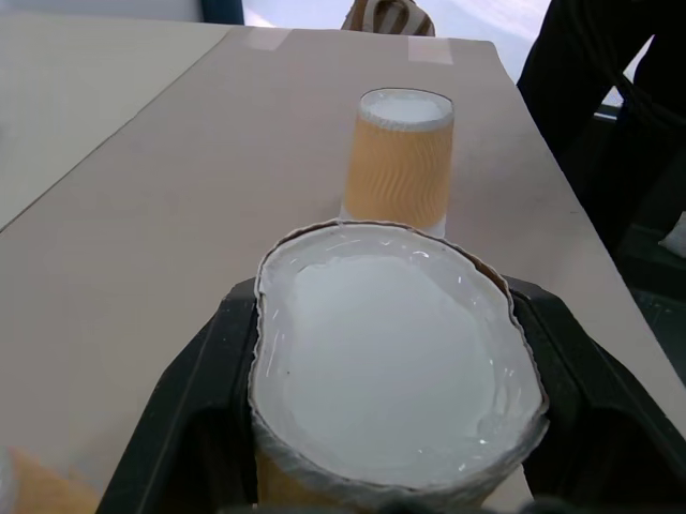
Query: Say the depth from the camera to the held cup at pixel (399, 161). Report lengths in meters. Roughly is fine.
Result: 0.20 m, roughly.
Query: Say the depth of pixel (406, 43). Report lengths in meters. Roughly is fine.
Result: 0.59 m, roughly.
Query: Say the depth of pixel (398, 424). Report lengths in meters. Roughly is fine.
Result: 0.06 m, roughly.
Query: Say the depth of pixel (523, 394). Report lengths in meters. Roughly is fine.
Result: 0.06 m, roughly.
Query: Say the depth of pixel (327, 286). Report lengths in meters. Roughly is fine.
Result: 0.08 m, roughly.
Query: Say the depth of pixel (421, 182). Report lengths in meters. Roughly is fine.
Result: 0.21 m, roughly.
